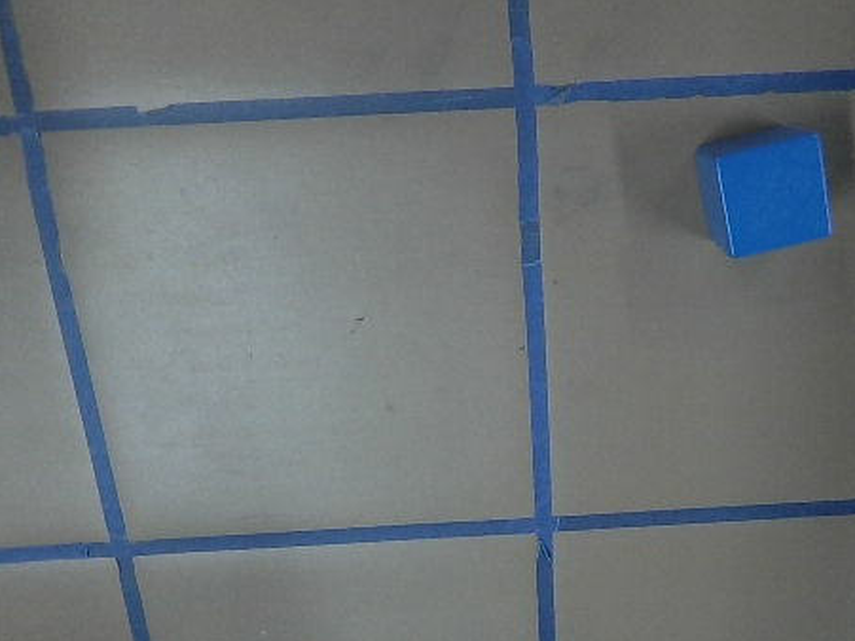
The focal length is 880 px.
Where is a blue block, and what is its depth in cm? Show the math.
Pixel: (764, 177)
Edge pixels: (753, 134), (779, 247)
Span in the image = √((779 - 753)² + (247 - 134)²) = 116 px
Actual span ≈ 5.5 cm
Distance = focal length · actual span / span in the image = 880 · 5.5 / 116 = 41.7 cm
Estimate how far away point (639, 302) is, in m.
0.473
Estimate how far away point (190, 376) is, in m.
0.477
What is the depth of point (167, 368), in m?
0.475
